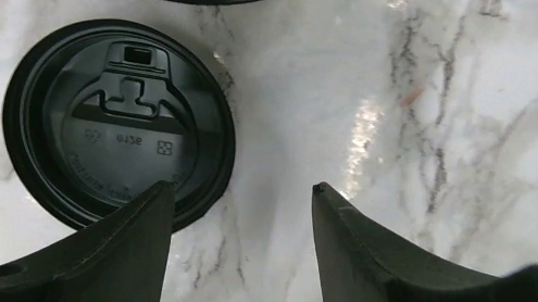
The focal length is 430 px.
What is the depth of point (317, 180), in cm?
19.3
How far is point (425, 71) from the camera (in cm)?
18.4
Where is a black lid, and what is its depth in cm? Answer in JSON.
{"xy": [113, 112], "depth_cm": 17.7}
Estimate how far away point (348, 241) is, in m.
0.094
